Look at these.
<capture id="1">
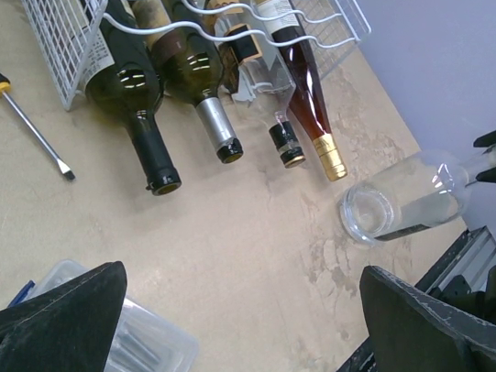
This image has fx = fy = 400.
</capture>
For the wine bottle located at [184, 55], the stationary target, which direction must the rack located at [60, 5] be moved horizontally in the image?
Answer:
right
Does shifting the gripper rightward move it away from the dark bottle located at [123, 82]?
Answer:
yes
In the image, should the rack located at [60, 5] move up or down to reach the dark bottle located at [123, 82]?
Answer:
down
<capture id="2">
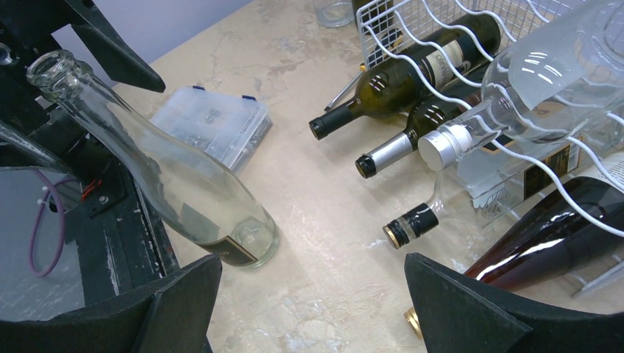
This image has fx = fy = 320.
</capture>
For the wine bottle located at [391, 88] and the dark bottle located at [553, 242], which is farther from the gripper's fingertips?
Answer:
the wine bottle
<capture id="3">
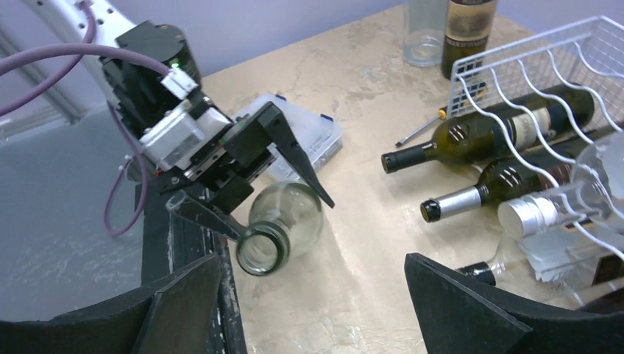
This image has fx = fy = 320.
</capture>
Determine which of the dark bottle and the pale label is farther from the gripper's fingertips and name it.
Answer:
the pale label
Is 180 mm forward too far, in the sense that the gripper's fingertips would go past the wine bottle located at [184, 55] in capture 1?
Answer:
no
